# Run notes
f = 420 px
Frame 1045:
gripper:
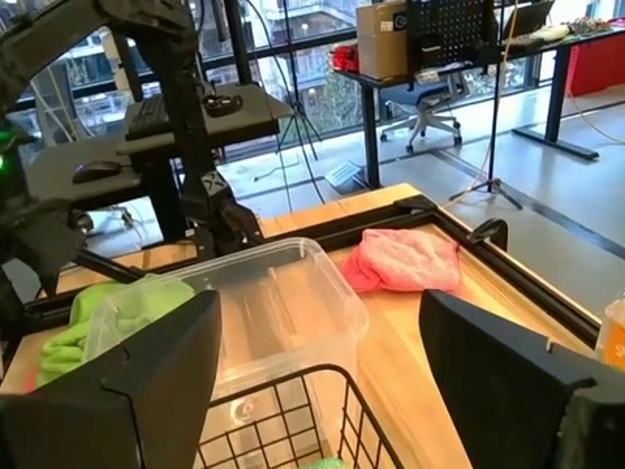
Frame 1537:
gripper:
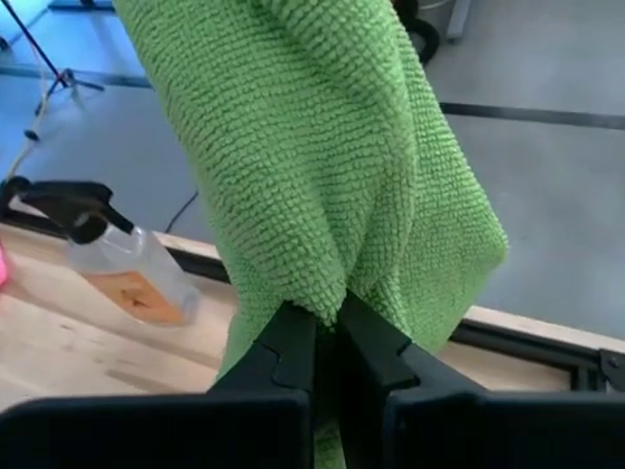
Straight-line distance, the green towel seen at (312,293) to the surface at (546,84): 205.3 cm.
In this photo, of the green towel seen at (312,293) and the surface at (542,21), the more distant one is the surface at (542,21).
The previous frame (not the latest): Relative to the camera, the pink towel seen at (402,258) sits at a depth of 64.8 cm.
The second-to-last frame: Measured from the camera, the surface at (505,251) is 69.6 cm away.
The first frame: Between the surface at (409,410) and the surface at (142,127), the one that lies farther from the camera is the surface at (142,127).
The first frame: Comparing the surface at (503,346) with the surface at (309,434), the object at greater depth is the surface at (309,434).
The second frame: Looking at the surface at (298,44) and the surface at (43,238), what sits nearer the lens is the surface at (298,44).
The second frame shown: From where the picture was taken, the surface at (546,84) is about 179.1 cm away.
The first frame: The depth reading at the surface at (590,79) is 376.9 cm.
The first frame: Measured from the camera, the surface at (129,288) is 46.8 cm away.
